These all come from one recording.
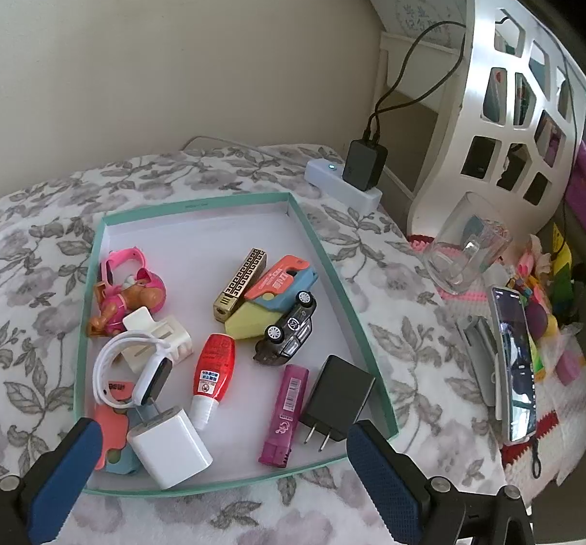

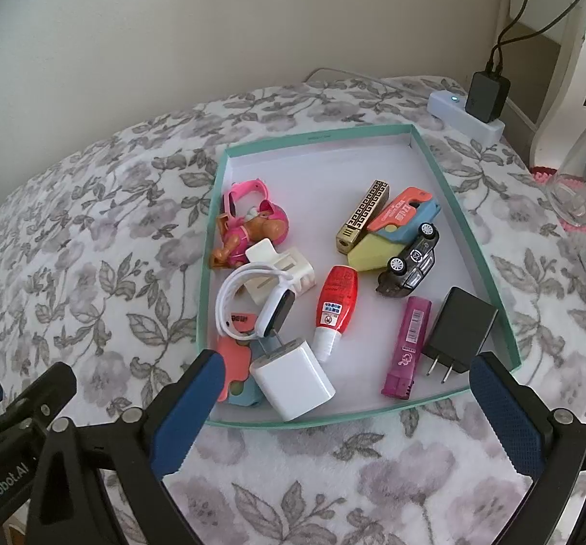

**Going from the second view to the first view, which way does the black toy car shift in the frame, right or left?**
left

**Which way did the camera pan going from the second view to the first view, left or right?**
right

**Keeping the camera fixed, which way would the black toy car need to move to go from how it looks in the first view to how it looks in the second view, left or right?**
right

